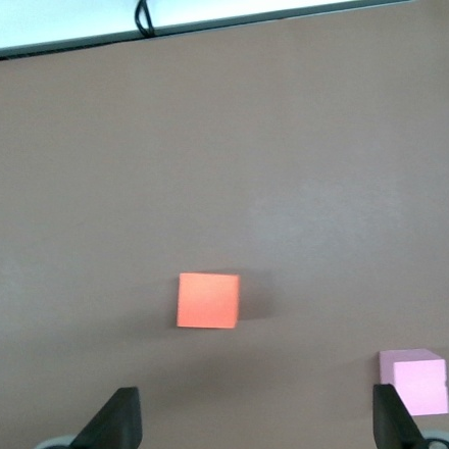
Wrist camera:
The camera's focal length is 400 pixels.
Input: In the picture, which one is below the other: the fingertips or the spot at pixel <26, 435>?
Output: In the picture, the spot at pixel <26, 435> is below the fingertips.
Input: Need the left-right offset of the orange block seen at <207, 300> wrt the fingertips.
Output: The lateral offset of the orange block seen at <207, 300> from the gripper fingertips is 2.8in left.
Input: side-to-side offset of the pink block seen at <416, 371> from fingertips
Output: The left/right gap between the gripper fingers and the pink block seen at <416, 371> measures 6.5in right.
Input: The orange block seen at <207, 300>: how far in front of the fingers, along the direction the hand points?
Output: The orange block seen at <207, 300> lies ahead of the gripper tips, along the gripper axis, by 10.8in.
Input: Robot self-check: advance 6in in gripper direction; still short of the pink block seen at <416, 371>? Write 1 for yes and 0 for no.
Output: 1
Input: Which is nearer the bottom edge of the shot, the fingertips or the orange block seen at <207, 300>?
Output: The fingertips are closer to the bottom edge than the orange block seen at <207, 300>.
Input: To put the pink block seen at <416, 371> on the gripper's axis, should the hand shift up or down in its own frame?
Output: For pointing at the pink block seen at <416, 371>, the required vertical shift in gripper coordinates is down.
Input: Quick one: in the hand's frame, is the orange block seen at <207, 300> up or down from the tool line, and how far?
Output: The TCP, moving up or down in the gripper frame to center on the orange block seen at <207, 300>, needs to go 1.3in down.
